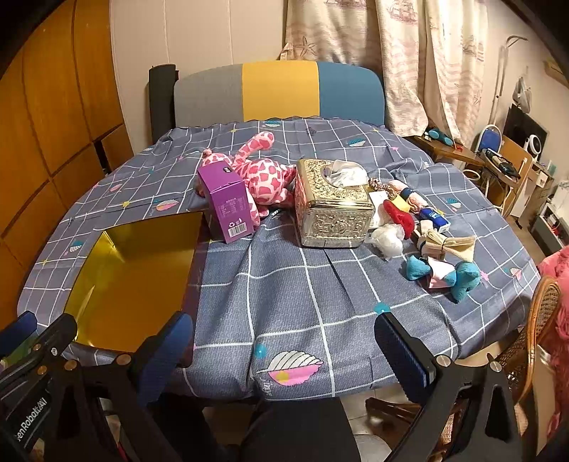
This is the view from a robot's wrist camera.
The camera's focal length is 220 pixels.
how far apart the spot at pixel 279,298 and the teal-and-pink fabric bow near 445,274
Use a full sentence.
Between the spot at pixel 279,298 and the teal-and-pink fabric bow near 445,274, the distance is 28.5 cm.
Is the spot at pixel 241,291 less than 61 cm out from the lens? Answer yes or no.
Yes
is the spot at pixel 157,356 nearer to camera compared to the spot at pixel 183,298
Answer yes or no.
Yes
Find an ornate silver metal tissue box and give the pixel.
334,210
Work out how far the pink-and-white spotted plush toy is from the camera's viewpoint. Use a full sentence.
From the look of it, the pink-and-white spotted plush toy is 37.8 cm from the camera.
